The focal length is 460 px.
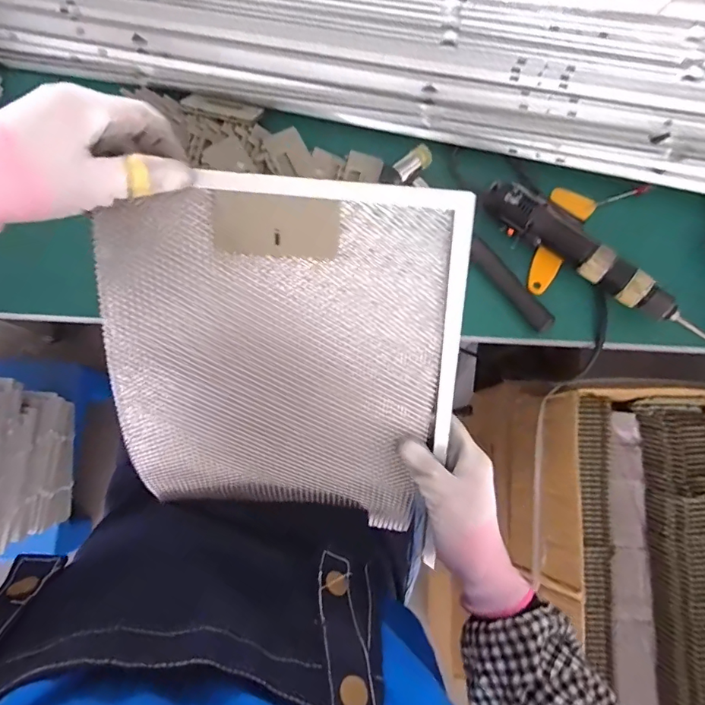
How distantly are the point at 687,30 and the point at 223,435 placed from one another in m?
0.617

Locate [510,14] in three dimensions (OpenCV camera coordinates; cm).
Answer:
(16.7, -35.7, 48.9)

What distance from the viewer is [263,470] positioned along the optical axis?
1.414ft

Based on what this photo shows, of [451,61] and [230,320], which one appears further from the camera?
[451,61]

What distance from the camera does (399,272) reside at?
1.092 feet

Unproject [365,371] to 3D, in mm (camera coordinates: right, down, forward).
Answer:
(10, 15, 368)

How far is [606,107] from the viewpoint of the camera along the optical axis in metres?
0.494

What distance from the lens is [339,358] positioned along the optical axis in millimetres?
363

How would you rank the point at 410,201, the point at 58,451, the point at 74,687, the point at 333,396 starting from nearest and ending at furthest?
the point at 74,687, the point at 410,201, the point at 333,396, the point at 58,451

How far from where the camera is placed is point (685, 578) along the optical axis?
2.025 ft

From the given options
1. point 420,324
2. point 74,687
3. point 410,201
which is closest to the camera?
point 74,687

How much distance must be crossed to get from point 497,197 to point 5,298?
536 millimetres

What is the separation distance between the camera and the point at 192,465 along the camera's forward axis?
41.7cm

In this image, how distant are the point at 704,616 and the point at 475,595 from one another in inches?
17.87

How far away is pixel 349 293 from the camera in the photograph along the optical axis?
0.338m

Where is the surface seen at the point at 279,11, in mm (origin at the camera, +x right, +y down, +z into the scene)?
(-80, -377, 511)

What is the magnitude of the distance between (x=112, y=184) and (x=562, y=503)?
58.8 centimetres

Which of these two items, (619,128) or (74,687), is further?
(619,128)

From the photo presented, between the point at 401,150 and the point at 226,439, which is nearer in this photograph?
the point at 226,439

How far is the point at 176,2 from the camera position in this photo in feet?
1.736

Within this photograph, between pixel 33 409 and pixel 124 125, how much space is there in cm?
78.9

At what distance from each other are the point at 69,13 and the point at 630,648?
42.33 inches

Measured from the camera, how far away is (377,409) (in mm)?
387
